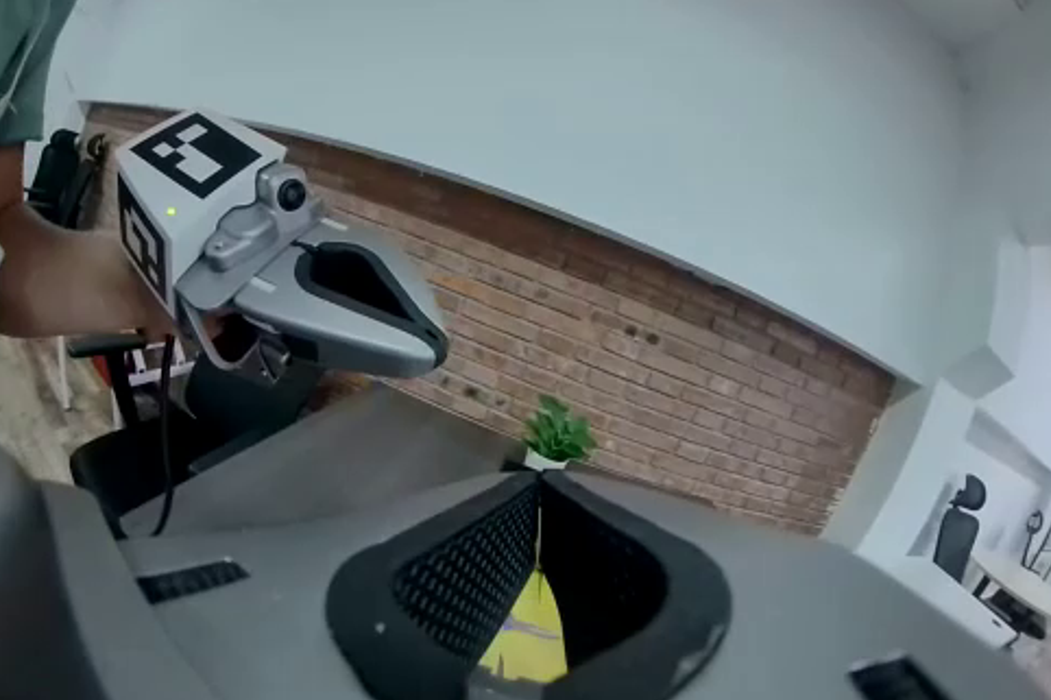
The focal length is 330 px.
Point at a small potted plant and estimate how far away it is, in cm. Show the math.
Position in the image: (554, 437)
Edge pixels: (526, 423), (585, 457)
Size in the image = sqrt((585 - 526)^2 + (457 - 423)^2) = 68 px
True size ≈ 16.5 cm
Distance = focal length * true size / size in the image = 330 * 16.5 / 68 = 80.1 cm
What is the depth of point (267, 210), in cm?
14.5
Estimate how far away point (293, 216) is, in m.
0.159
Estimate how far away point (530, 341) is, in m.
0.983
